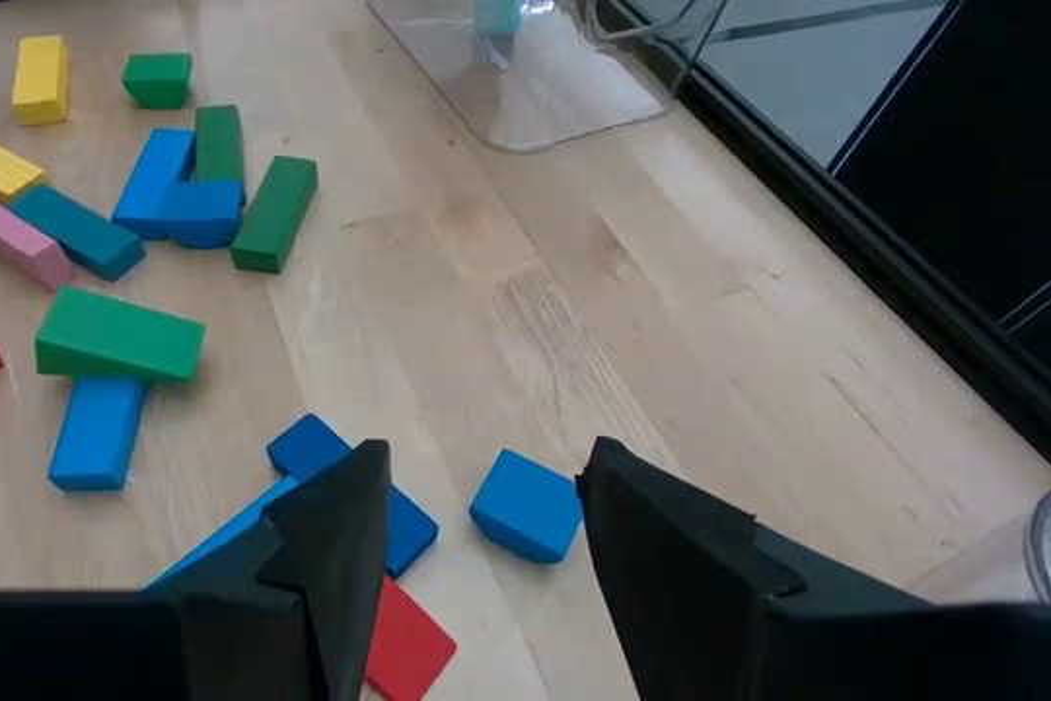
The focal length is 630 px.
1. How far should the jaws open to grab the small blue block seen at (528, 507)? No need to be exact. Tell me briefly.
For the small blue block seen at (528, 507), the width is 4 centimetres.
